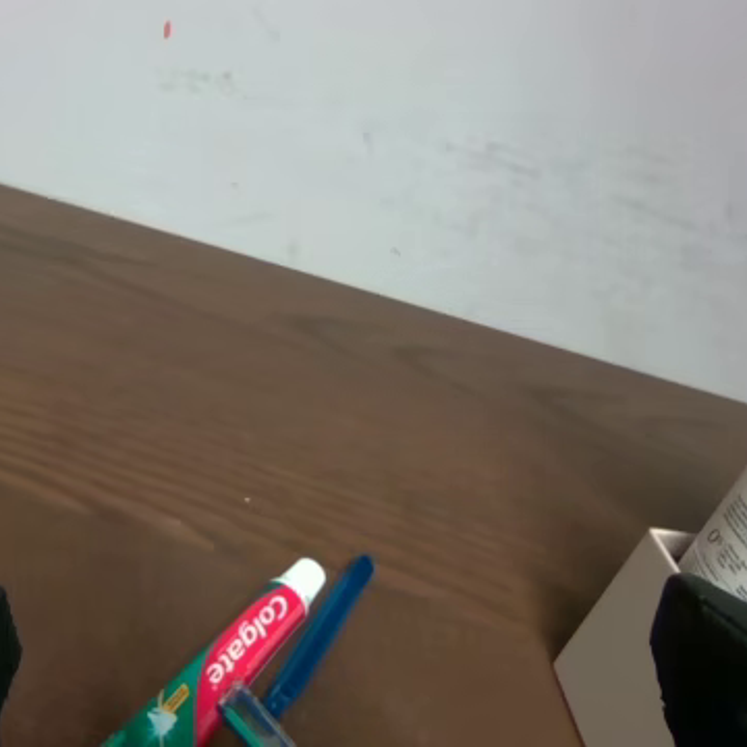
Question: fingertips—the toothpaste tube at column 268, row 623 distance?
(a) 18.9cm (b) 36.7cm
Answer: (a)

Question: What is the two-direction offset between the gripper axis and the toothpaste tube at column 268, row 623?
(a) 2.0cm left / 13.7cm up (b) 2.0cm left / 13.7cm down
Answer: (b)

